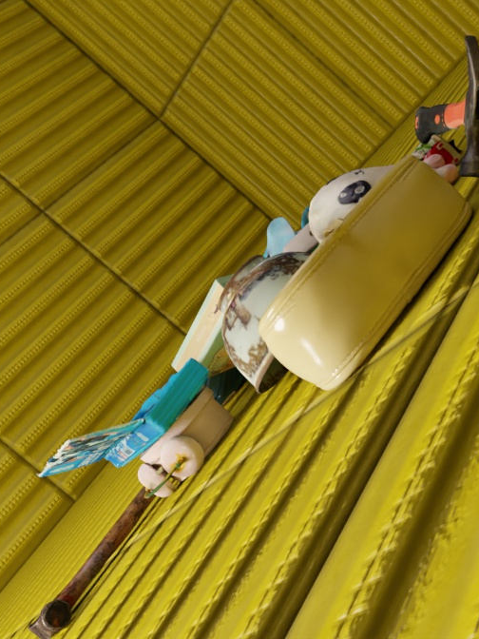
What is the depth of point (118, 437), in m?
0.990
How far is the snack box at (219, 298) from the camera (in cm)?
108.0
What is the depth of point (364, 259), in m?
0.720
